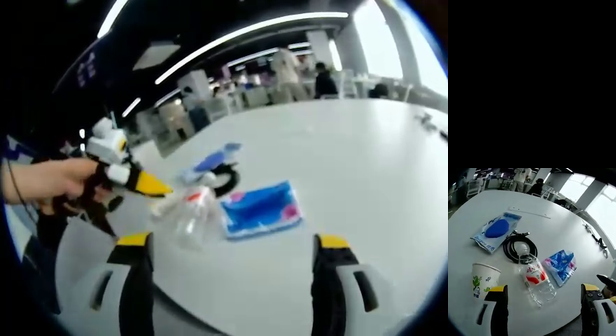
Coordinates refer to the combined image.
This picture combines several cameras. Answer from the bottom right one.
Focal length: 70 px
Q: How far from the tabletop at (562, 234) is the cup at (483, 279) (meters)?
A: I'd say 0.437 m.
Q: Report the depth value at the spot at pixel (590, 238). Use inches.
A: It's about 24.7 in away.
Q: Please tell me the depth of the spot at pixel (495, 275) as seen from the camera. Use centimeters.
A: Maybe 13.4 cm.
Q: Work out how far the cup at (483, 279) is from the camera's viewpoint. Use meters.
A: 0.111 m, roughly.
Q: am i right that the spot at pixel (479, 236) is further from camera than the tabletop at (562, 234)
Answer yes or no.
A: No
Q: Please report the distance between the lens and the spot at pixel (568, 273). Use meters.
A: It's 0.248 m away.
